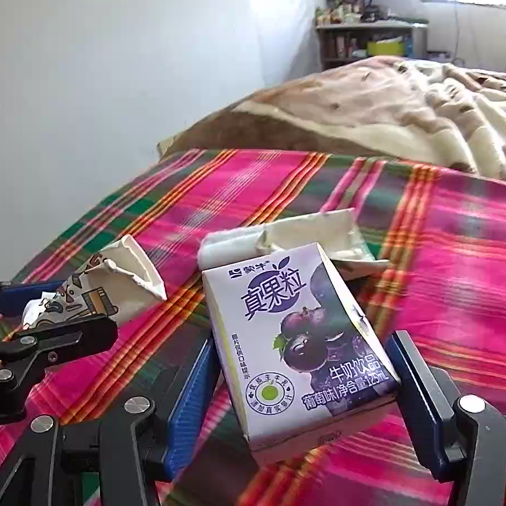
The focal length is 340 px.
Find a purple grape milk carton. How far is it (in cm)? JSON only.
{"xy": [308, 374], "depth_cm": 9.7}
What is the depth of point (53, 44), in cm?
76.9
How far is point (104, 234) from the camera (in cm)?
36.7
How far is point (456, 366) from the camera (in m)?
0.191
